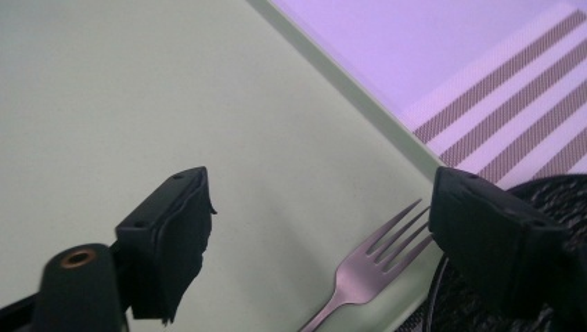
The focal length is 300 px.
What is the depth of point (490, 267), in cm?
7.1
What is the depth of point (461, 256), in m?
0.081
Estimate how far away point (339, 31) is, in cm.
24.5
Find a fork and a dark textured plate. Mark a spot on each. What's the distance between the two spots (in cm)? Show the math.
Fork: pixel (367, 273), depth ≈ 16.1 cm
Dark textured plate: pixel (555, 194), depth ≈ 16.2 cm
Gap in the image plane ≈ 11.1 cm
Depth gap = 16.2 - 16.1 = 0.1 cm
Straight-line distance = √(gap in the image plane² + depth gap²) = √(11.1² + 0.1²) = 11.1 cm
